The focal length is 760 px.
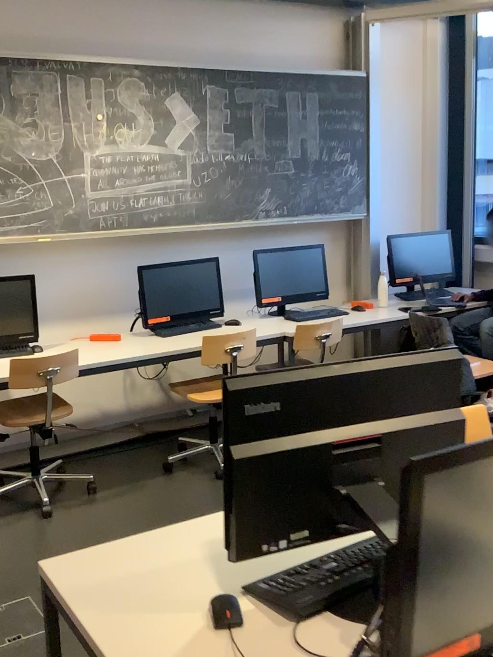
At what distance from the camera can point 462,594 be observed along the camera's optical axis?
4.01 ft

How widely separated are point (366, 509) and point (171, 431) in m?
3.39

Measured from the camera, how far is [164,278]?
468 cm

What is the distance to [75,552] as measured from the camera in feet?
5.85

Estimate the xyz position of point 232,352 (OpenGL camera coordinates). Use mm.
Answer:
(-82, -135, -4207)

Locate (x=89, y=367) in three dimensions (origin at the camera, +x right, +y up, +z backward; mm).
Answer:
(-847, -209, -4061)

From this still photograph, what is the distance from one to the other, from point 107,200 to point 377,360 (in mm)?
3229

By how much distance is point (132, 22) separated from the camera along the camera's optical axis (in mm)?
4746

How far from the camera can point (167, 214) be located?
479 centimetres

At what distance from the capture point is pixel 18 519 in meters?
3.70

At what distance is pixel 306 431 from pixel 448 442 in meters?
0.34

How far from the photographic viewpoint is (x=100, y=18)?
182 inches

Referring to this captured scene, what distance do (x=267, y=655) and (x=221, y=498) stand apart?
1.03ft

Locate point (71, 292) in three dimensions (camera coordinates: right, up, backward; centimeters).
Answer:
(-111, 23, -477)

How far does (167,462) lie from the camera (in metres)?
4.50

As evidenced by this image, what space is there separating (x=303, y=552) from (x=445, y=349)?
554 millimetres

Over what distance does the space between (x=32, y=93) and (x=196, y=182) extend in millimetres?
1176

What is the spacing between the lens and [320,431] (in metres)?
1.59
